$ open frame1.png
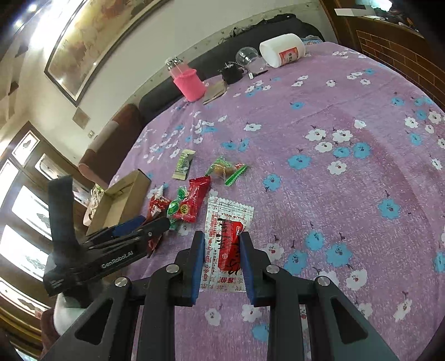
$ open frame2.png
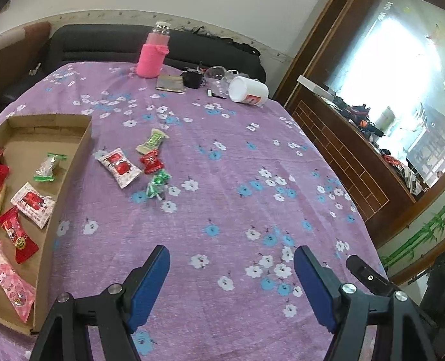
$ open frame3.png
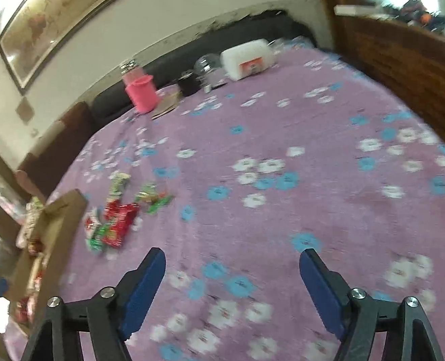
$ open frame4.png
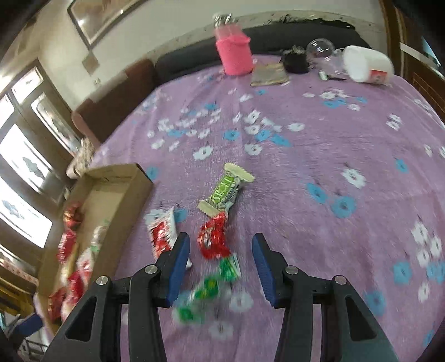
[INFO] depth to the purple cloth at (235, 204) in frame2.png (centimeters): 29.2
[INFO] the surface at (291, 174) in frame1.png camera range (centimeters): 17.3
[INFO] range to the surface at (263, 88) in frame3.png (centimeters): 38.9
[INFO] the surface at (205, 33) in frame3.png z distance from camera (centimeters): 134.0
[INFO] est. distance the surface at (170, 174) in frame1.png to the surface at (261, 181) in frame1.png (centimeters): 19.0
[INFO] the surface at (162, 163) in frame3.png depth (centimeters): 32.7
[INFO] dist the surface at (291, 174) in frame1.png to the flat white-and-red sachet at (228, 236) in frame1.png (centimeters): 10.2
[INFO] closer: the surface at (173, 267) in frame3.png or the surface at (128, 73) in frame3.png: surface at (173, 267) in frame3.png
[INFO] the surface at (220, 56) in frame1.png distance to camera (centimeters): 108.1
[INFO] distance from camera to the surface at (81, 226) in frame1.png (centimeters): 233.9
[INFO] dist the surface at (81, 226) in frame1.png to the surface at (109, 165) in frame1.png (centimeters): 206.2
